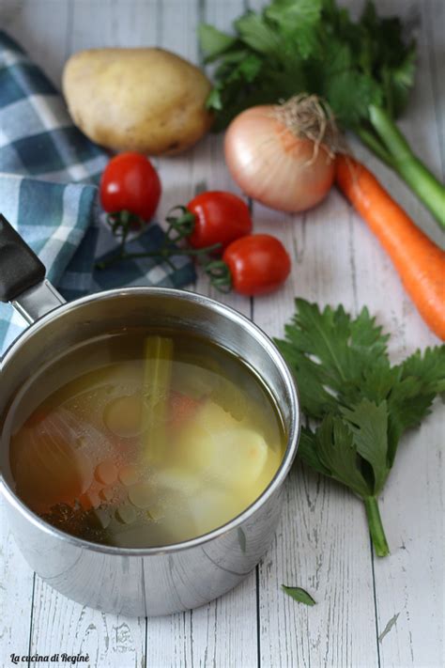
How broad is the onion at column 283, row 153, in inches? 3
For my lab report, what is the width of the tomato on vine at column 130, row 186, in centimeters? 4
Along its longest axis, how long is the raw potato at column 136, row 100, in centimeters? 10
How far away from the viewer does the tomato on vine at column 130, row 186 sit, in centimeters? 88
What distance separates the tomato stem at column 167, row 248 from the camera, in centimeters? 90
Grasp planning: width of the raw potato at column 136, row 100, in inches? 3
